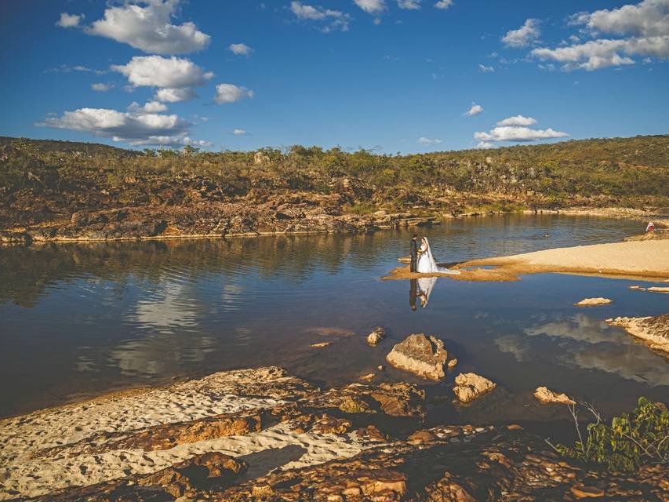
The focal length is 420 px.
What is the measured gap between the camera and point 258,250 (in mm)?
48775

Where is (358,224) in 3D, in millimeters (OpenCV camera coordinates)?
(3902, -4181, 67227)

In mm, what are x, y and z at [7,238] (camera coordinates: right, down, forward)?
(-42981, -1597, 56905)

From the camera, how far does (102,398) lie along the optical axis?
45.3 ft

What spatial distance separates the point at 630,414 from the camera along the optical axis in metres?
12.2

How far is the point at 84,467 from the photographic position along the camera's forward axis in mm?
9374

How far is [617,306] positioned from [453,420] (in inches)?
657

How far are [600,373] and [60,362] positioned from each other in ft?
67.6

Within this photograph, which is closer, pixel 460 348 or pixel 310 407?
pixel 310 407

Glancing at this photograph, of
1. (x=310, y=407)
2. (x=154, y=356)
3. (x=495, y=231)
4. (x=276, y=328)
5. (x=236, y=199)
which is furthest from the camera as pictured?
(x=236, y=199)

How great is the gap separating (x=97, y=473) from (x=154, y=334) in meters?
12.1

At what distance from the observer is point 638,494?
7257 millimetres

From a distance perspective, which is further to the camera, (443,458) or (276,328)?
(276,328)

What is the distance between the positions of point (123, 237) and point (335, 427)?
5906 cm

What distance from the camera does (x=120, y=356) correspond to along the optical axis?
17.8 meters

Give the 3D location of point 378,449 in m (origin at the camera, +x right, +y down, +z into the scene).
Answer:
(1.02, 4.57, 9.72)

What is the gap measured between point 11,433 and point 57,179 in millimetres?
72254

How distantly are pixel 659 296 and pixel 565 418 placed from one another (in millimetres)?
18216

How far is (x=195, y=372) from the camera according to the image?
15931mm

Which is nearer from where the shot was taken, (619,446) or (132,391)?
(619,446)

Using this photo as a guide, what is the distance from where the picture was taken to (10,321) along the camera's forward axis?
75.7ft

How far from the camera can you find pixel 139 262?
42077mm

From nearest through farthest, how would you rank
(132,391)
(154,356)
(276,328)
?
(132,391), (154,356), (276,328)
